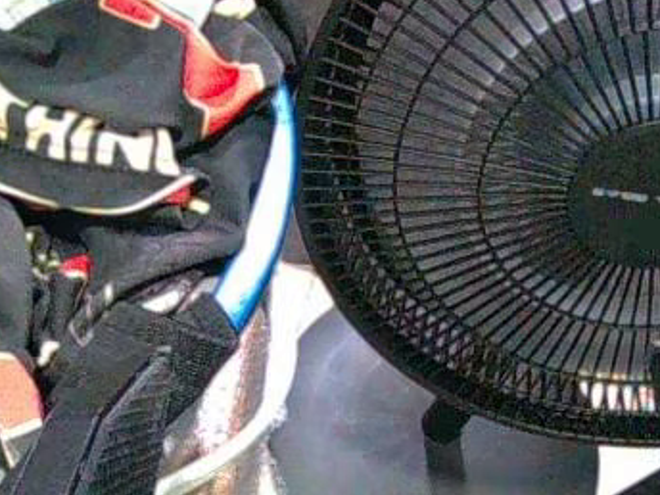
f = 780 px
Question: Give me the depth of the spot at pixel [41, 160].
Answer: 25.2 centimeters

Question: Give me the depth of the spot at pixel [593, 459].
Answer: 75.2 centimeters

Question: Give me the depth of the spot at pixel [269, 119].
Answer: 27.9 centimeters

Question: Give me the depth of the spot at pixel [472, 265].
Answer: 41.0 centimeters

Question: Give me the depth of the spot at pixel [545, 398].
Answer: 45.1 centimeters

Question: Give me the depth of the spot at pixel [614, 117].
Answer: 34.1 centimeters

